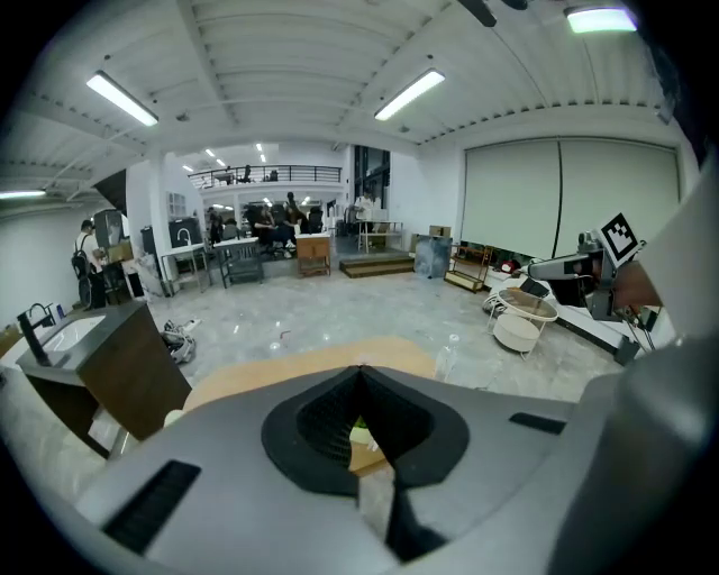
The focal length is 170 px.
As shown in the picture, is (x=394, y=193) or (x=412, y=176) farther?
(x=394, y=193)

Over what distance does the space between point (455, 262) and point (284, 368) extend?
10.939 feet

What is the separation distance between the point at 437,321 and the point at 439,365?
1.405 m

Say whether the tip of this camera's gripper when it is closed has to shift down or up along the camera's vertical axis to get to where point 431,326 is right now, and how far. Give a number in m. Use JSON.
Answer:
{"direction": "down", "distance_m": 0.382}

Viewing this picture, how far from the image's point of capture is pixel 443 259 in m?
3.080

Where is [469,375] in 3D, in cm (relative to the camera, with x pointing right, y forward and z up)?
(84.0, 104.9, -68.0)

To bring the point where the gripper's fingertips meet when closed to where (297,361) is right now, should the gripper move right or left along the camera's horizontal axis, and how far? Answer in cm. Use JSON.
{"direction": "left", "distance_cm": 26.7}

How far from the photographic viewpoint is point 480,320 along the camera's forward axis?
1.744m

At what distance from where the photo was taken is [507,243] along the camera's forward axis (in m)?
2.271

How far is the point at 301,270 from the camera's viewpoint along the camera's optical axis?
314.8 centimetres

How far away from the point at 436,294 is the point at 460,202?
1.977 m

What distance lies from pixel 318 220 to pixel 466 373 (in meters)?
3.828

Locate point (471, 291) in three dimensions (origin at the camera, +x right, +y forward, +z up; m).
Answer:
(1.945, 2.571, -0.104)

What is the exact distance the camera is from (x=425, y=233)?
3754 mm

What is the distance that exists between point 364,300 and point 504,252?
2665 millimetres

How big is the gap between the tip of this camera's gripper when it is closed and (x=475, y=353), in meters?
1.641

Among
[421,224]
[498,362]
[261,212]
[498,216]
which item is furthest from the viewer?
[421,224]

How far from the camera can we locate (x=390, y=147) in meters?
3.030

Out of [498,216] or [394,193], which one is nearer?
[498,216]

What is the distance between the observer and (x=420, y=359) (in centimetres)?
66.7

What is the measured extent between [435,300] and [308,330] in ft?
5.666

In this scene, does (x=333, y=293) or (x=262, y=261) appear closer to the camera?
(x=333, y=293)

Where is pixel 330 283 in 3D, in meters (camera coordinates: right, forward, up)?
(-0.444, 2.836, 0.030)

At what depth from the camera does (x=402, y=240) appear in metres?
4.513

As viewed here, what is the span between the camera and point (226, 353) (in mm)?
1203

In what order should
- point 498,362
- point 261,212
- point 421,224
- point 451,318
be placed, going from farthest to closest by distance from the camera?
point 421,224 → point 261,212 → point 451,318 → point 498,362

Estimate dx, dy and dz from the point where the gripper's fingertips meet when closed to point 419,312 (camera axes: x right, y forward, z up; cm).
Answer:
(74.4, 184.5, -27.8)
